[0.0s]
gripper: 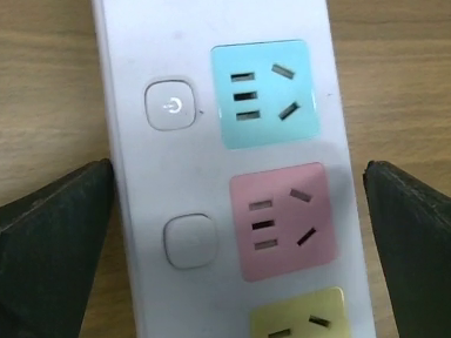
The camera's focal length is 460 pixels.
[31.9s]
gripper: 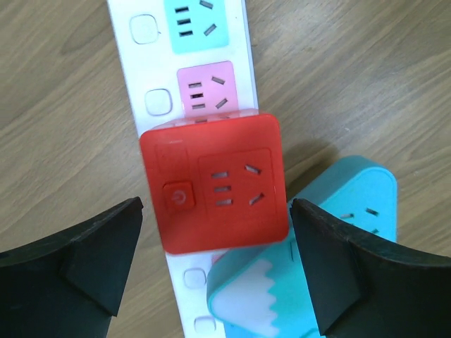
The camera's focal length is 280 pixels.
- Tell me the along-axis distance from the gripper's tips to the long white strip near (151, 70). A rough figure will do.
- 3 inches
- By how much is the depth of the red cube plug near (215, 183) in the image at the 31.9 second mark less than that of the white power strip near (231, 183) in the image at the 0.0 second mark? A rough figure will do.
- 1 inch
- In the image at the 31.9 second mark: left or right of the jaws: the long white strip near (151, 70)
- Left
